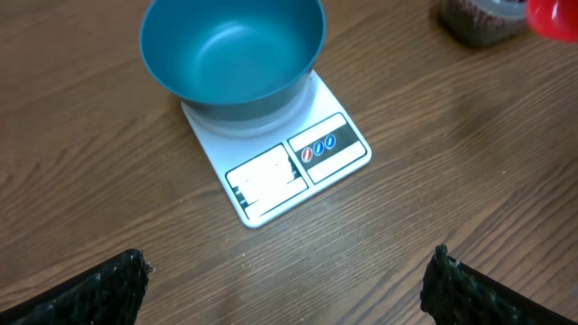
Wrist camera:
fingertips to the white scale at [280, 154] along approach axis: 20.4 centimeters.
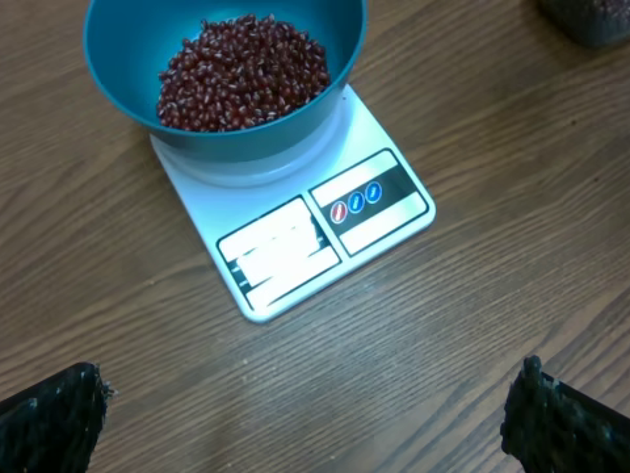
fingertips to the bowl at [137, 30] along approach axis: 24.5 centimeters.
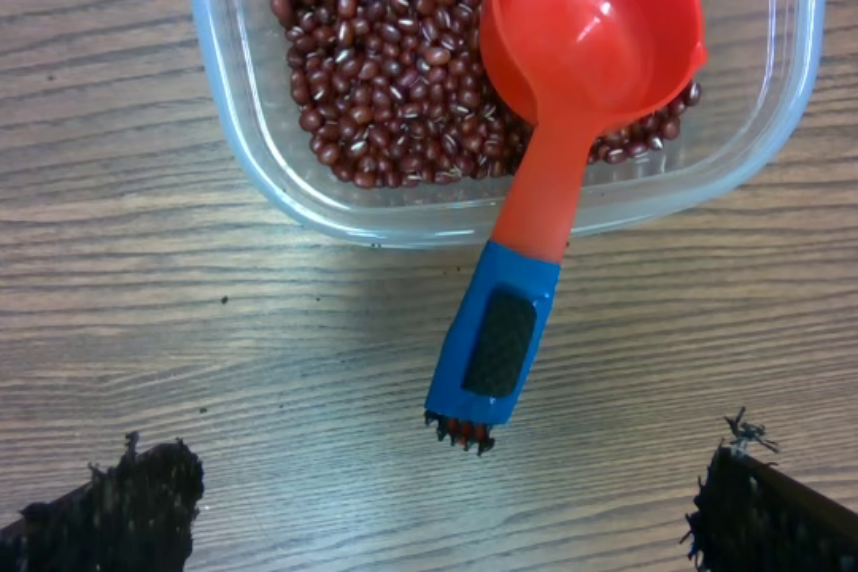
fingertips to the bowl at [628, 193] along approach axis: 7.1 centimeters.
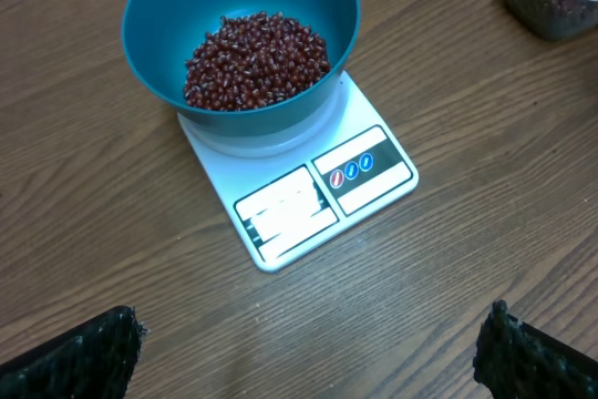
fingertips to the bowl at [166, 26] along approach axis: 24.5 centimeters.
